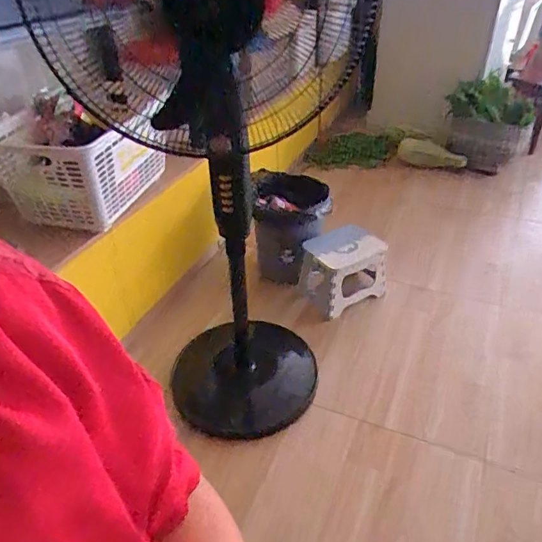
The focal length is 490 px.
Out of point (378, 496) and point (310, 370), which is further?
point (310, 370)

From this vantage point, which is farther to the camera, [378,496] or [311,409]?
[311,409]

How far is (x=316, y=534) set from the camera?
1066 millimetres

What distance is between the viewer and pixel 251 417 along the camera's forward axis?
129.2 cm

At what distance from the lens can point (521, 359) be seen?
4.066 ft

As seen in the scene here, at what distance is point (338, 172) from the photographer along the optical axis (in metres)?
2.153

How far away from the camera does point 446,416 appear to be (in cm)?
127.6

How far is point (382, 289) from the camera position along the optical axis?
58.89 inches

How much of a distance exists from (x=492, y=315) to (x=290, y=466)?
669 millimetres

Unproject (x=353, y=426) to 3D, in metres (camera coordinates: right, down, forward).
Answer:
(0.205, 0.385, 1.204)

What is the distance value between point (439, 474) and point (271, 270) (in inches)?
29.47

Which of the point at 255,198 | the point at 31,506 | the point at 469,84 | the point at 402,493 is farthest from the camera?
the point at 469,84

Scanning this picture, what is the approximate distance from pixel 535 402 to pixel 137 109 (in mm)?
1102

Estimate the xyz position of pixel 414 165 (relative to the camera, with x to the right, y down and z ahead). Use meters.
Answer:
(0.595, -0.437, 2.033)

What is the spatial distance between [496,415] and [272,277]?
736 millimetres

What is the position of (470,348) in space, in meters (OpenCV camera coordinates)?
(0.546, 0.212, 1.324)

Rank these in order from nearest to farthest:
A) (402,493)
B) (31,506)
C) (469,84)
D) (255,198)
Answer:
1. (31,506)
2. (402,493)
3. (255,198)
4. (469,84)

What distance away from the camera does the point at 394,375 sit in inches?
55.03

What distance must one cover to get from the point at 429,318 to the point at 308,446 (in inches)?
20.78

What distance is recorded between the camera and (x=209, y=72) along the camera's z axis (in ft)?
2.695

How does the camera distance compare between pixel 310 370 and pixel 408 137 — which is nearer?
pixel 310 370

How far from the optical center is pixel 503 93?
1.909m

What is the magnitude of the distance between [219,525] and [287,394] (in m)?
1.060
